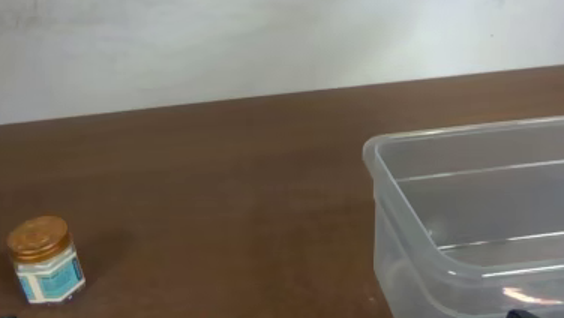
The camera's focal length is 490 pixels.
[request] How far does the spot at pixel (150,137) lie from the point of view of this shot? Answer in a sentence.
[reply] The estimated depth of the spot at pixel (150,137) from the camera is 54.8 cm.
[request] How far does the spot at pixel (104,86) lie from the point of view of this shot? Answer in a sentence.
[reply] The estimated depth of the spot at pixel (104,86) from the camera is 60.2 cm.
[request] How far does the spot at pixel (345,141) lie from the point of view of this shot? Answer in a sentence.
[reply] The estimated depth of the spot at pixel (345,141) from the camera is 51.7 cm.
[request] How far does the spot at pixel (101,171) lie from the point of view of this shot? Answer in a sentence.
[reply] The estimated depth of the spot at pixel (101,171) from the camera is 48.5 cm.
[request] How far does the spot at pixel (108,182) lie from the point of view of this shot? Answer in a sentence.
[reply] The estimated depth of the spot at pixel (108,182) from the camera is 46.7 cm.
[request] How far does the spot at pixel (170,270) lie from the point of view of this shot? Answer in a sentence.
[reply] The estimated depth of the spot at pixel (170,270) from the camera is 35.6 cm.
